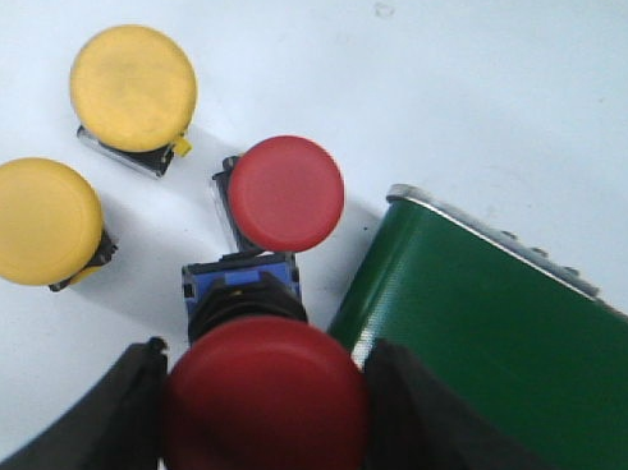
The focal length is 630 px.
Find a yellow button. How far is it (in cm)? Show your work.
Position in the image: (132, 74)
Endpoints: (70, 88), (196, 88)
Span in pixels = 196 − 70 = 126 px
True span ≈ 3.8 cm
Depth = focal length × true span / span in pixels = 630 × 3.8 / 126 = 19.0 cm
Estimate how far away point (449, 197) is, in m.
0.296
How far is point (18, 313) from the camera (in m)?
0.261
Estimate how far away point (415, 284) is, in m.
0.215
